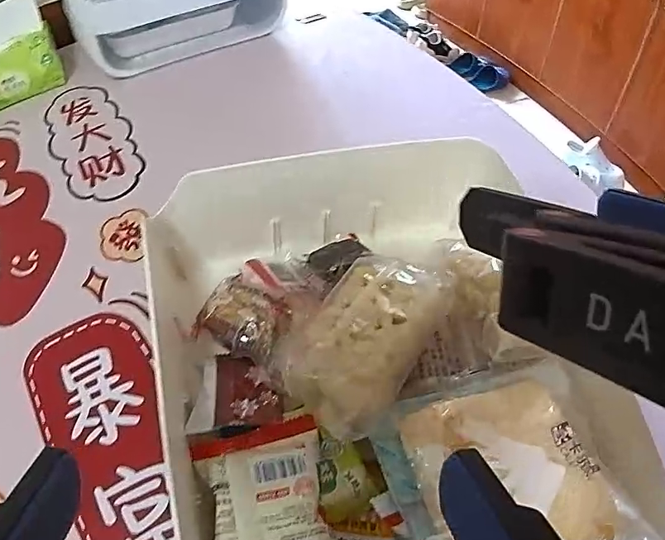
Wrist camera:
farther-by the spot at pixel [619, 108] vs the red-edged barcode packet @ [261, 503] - 130.3 centimeters
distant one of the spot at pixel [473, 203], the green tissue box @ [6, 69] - the green tissue box @ [6, 69]
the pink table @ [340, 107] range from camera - 50.3 centimeters
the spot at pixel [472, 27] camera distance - 193.5 centimeters
